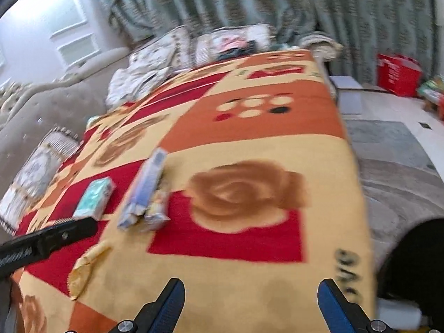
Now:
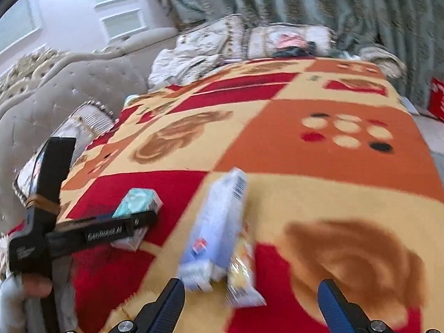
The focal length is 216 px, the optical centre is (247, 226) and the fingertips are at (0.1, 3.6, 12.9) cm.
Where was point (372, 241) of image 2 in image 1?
[255, 171]
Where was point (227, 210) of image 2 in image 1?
[148, 172]
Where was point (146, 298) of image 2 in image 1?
[100, 244]
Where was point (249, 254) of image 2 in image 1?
[162, 197]
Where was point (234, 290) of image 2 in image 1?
[149, 218]
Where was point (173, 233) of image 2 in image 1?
[121, 203]
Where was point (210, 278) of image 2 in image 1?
[134, 214]
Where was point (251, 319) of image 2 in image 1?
[162, 237]
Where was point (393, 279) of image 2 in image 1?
[272, 192]
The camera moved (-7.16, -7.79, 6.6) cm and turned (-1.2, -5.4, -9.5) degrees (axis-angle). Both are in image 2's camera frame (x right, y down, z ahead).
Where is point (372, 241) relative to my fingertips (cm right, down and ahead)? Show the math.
In image 1: (255, 171)
Lens distortion: too large to triangulate
Estimated depth ≈ 17.4 cm
Right of the camera ≈ 11.4 cm
Down from the camera ≈ 1.3 cm
From the fingertips = (right, down, depth) - fingertips = (11.4, 1.3, 17.4) - (0.1, 3.6, 12.9) = (11.3, -2.3, 4.5) cm
Between the fingers? no
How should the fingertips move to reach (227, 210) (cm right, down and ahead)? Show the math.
In image 1: (148, 172)
Lens distortion: too large to triangulate
Estimated depth ≈ 19.2 cm
Right of the camera = (x - centre x) · depth / focal length = (227 - 247) · 19.2 / 216 = -1.8 cm
Down from the camera = (y - centre y) · depth / focal length = (210 - 226) · 19.2 / 216 = -1.4 cm
From the fingertips = (right, down, depth) - fingertips = (-1.8, -1.4, 19.2) - (0.1, 3.6, 12.9) = (-1.9, -5.0, 6.3) cm
Between the fingers? no
